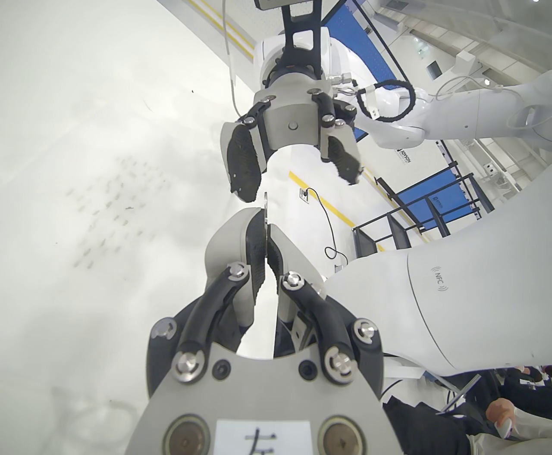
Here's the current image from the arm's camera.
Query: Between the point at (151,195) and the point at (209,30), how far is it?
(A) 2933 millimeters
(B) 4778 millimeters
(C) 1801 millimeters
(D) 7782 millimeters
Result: A
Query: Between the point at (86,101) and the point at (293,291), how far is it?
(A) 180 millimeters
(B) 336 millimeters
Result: B
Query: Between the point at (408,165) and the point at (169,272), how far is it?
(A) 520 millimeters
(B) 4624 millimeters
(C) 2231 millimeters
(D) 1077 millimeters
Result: B
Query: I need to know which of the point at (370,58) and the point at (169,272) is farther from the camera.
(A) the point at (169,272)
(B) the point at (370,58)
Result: B
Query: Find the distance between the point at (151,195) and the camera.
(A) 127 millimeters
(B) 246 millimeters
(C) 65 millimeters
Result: B
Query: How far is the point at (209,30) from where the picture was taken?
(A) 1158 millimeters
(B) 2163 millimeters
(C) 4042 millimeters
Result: B
